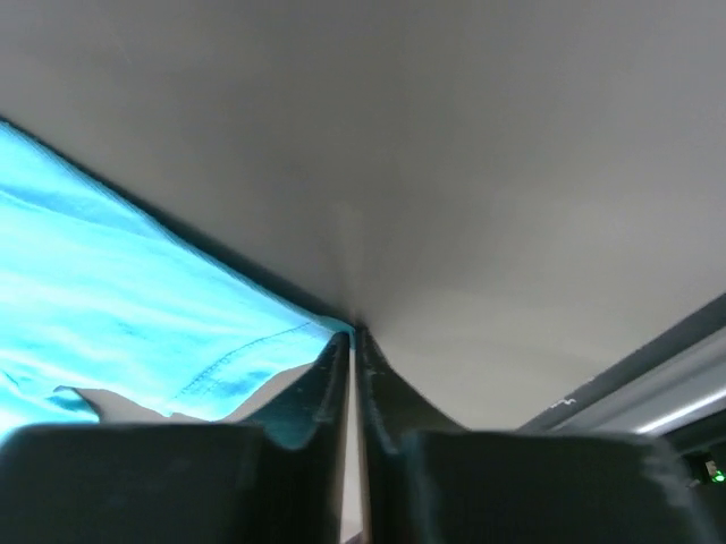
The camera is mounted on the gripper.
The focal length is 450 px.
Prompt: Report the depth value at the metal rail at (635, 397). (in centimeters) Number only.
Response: 17.6

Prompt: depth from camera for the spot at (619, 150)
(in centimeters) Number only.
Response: 8.5

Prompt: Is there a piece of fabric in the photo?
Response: Yes, a piece of fabric is visible in the photo.

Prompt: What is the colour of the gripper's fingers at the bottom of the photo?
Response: The gripper's fingers are black.

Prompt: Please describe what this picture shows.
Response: The picture shows a dark two-fingered gripper at the edge of a bright blue cloth lying on a plain grey surface, with a metallic bar at the lower right.

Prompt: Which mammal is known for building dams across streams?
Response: The beaver

